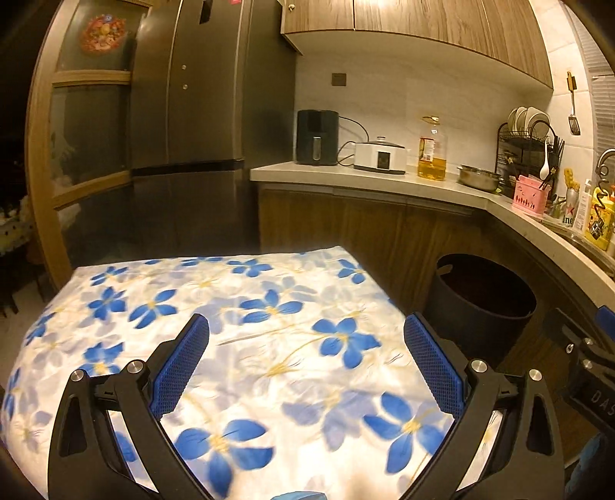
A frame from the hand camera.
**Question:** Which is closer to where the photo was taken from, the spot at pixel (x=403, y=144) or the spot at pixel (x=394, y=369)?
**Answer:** spot at pixel (x=394, y=369)

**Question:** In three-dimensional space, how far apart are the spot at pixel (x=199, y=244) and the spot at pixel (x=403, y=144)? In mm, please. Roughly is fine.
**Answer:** 1231

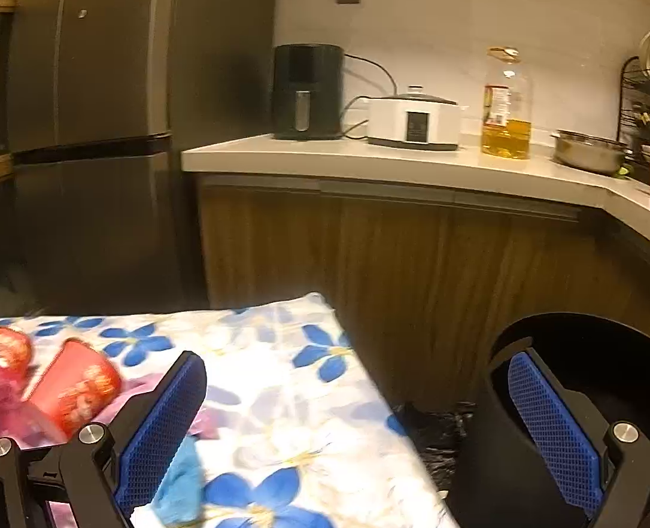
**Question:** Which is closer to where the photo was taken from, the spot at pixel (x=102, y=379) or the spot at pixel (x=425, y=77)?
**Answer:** spot at pixel (x=102, y=379)

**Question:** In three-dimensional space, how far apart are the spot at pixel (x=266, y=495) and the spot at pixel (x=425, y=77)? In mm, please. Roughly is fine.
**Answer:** 1257

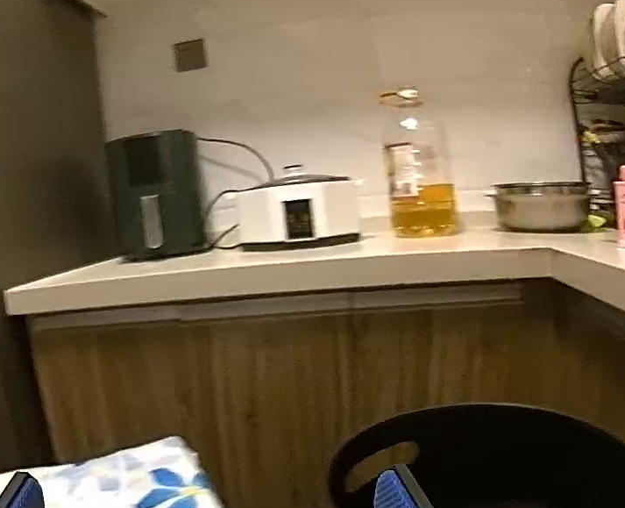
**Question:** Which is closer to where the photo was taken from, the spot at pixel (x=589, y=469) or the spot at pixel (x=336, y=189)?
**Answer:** spot at pixel (x=589, y=469)

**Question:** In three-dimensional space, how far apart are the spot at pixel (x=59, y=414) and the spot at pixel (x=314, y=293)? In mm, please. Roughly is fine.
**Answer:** 556

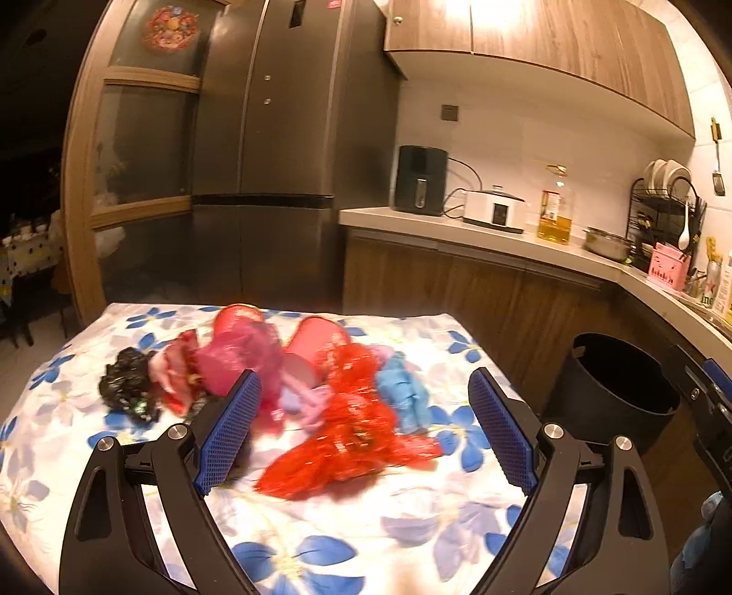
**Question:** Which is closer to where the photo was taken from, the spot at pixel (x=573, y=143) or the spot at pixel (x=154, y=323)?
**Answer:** spot at pixel (x=154, y=323)

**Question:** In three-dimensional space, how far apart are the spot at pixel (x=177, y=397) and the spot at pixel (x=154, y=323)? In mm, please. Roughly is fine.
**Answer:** 246

